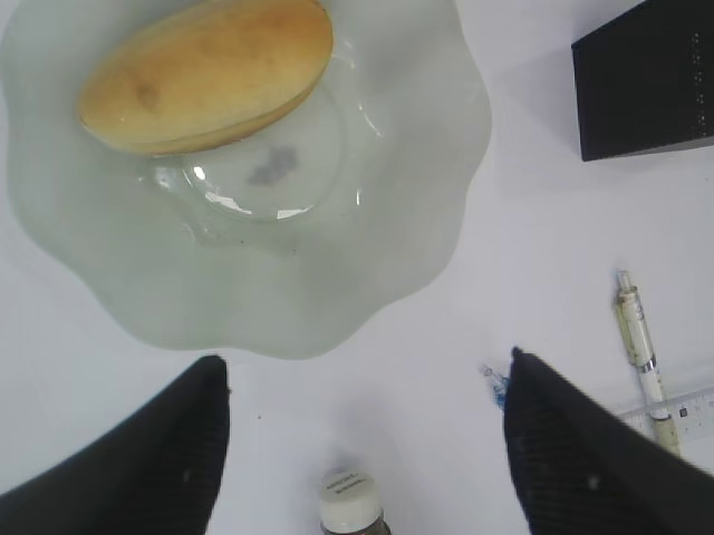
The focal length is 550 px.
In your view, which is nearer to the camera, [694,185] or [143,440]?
[143,440]

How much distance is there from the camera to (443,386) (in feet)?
1.070

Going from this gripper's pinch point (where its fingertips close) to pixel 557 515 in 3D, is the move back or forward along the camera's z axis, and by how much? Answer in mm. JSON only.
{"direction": "back", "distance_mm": 27}

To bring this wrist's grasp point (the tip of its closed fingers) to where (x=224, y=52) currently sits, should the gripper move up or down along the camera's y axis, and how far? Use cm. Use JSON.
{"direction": "up", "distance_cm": 11.5}

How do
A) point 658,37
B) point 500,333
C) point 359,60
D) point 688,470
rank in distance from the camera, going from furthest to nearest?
point 500,333 → point 359,60 → point 658,37 → point 688,470

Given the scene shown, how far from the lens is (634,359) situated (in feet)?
1.122

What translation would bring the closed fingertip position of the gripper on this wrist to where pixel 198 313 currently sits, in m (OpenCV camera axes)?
(-0.078, -0.001, 0.140)

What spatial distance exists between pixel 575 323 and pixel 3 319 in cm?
32.0

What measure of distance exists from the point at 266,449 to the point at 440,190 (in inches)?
6.84

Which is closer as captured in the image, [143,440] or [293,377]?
[143,440]

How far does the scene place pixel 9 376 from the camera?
287mm

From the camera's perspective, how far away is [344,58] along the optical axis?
30.2cm

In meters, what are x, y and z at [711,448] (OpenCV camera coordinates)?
(0.229, 0.130, 0.359)

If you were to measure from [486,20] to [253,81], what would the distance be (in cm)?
15.7

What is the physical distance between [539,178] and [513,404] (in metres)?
0.242

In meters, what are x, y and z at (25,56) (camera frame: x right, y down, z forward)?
(-0.141, -0.081, 0.234)

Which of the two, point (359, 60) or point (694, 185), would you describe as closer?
point (359, 60)

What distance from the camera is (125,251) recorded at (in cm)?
26.2

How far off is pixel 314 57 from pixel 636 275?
239 millimetres

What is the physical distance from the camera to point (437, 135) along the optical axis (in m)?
0.283

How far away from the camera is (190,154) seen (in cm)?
29.4

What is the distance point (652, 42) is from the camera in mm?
265

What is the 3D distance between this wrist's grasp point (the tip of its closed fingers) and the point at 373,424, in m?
0.212

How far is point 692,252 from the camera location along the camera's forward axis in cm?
35.0

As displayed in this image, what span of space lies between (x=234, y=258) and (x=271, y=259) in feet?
0.064

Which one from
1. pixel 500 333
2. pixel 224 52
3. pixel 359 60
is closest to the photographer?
pixel 224 52

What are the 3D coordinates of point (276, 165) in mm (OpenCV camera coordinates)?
(-45, -46, 303)
